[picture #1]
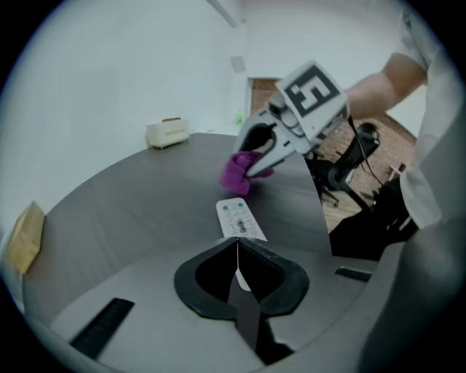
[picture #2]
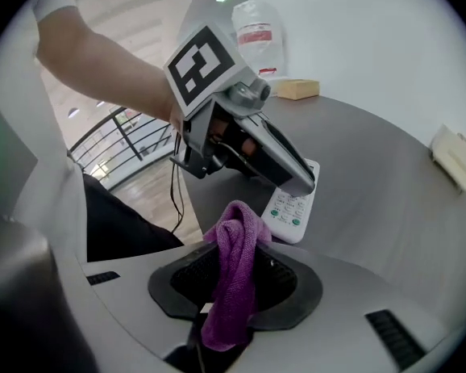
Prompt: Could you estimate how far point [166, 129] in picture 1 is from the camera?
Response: About 45.5 cm

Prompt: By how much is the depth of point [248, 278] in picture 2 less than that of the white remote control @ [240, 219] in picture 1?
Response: 7.7 cm

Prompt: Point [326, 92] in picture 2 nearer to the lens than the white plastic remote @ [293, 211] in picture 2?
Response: No

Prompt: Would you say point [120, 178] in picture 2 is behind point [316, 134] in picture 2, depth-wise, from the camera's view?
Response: Yes

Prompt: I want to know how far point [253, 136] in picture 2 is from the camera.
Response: About 9.5 cm

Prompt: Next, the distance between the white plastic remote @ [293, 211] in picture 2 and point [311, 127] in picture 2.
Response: About 27.7 cm

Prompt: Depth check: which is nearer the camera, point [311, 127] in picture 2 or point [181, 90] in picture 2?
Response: Point [181, 90] in picture 2

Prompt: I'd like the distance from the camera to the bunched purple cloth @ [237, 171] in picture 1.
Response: About 18.1 cm

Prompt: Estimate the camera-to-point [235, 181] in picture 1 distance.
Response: About 19.1 cm

